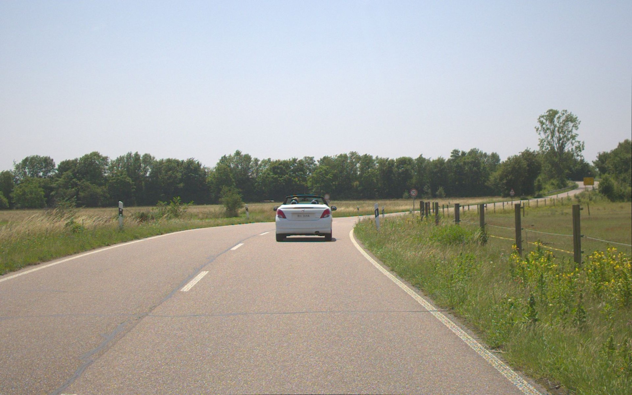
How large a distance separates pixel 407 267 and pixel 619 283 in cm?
507

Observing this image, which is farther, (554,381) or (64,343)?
(64,343)

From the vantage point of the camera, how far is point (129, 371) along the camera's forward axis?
923 cm

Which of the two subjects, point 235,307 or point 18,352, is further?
point 235,307

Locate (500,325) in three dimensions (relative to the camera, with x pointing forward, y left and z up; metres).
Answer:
(11.53, -1.91, -1.34)

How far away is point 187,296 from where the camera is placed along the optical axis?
50.7ft

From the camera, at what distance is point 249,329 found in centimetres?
1198

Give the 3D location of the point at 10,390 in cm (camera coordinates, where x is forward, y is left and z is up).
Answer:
(836, 225, -145)

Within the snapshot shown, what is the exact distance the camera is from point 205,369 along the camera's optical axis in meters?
9.36

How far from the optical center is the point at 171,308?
13.9 m

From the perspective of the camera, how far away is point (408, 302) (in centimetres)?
1491

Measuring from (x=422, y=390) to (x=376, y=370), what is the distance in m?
0.99

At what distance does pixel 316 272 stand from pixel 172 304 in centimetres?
589

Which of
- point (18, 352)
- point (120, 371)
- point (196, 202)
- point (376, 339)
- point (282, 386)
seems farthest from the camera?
point (196, 202)

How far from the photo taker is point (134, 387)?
8.55 meters

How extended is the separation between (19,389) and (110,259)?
50.4ft

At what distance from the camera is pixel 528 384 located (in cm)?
868

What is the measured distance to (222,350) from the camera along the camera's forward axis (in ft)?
34.1

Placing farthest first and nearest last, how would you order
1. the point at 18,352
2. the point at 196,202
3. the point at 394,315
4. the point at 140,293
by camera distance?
the point at 196,202
the point at 140,293
the point at 394,315
the point at 18,352

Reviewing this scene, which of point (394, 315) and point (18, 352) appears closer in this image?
point (18, 352)

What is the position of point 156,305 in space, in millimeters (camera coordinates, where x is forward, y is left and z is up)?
(14454, 2011, -1421)

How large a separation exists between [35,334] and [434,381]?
186 inches

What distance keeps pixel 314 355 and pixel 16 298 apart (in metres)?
6.93
